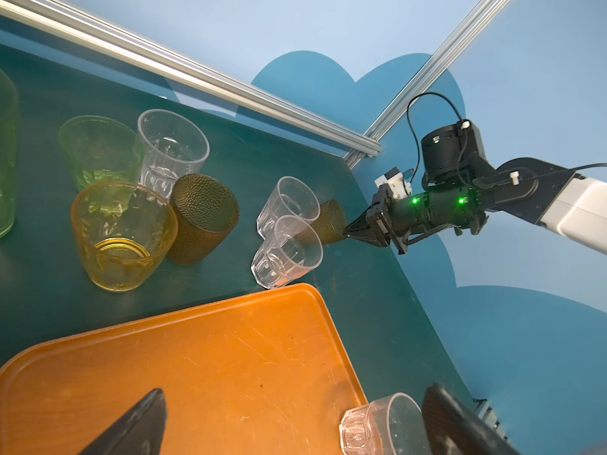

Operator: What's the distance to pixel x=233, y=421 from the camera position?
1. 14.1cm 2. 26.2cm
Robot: 2.
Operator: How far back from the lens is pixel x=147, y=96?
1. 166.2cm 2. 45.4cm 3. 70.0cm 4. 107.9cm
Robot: 2.
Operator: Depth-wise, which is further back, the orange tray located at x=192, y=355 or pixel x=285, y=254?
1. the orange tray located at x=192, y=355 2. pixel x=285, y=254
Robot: 2.
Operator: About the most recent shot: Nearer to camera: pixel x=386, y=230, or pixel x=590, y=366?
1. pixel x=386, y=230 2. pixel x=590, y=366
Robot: 1.
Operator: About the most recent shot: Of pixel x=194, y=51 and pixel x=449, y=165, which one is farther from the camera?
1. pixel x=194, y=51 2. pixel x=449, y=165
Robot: 1.
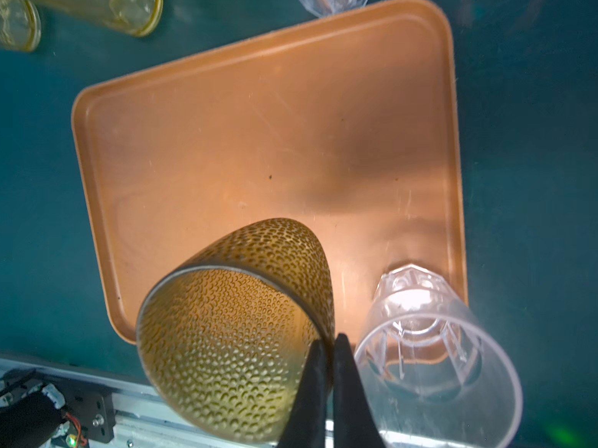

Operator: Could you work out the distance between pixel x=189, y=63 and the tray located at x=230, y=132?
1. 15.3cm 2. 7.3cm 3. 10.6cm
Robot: 2.
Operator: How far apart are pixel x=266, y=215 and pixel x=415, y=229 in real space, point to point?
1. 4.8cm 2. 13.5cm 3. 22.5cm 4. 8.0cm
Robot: 2.
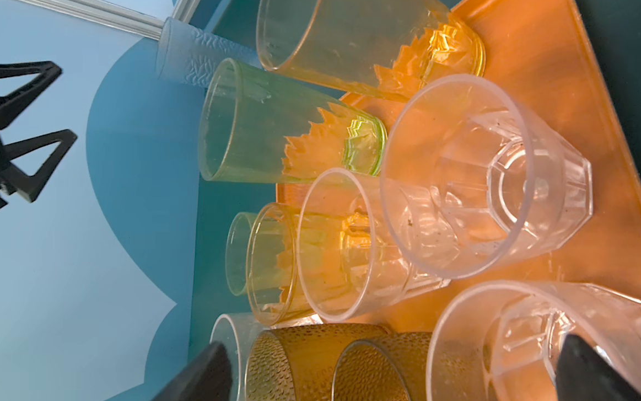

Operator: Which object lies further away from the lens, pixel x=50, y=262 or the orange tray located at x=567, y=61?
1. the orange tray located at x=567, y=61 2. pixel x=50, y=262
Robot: 2.
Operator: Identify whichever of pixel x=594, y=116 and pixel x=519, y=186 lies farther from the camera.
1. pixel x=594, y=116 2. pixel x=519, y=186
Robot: 2.
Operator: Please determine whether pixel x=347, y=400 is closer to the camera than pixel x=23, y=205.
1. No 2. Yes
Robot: 2.
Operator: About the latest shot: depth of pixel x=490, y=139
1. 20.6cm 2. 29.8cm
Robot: 1.
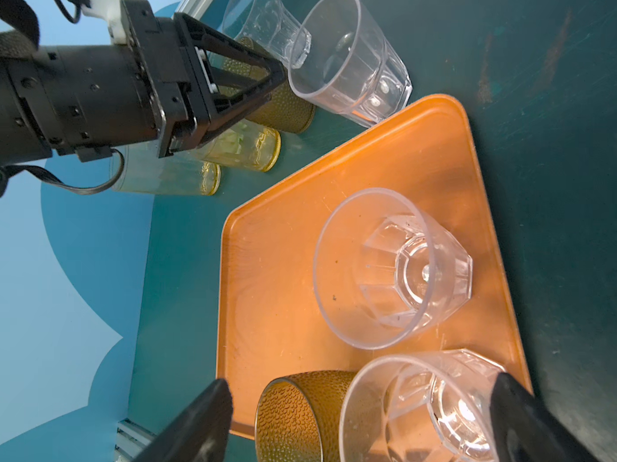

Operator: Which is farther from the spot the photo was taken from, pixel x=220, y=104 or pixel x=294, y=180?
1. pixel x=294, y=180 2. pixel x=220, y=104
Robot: 1.
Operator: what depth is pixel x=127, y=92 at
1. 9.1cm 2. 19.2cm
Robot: 2.
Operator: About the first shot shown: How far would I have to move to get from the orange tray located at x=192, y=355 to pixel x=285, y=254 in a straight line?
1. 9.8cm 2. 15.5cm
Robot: 2.
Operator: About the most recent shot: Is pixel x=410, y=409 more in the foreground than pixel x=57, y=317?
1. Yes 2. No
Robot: 1.
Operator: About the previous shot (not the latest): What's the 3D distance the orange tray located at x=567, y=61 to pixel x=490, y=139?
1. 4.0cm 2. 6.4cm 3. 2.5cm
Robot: 2.
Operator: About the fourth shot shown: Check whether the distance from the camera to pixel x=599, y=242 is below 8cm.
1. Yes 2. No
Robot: 2.
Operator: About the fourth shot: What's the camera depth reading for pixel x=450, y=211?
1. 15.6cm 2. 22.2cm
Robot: 2.
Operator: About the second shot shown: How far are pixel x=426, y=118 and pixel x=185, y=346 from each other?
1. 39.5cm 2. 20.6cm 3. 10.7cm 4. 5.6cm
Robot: 2.
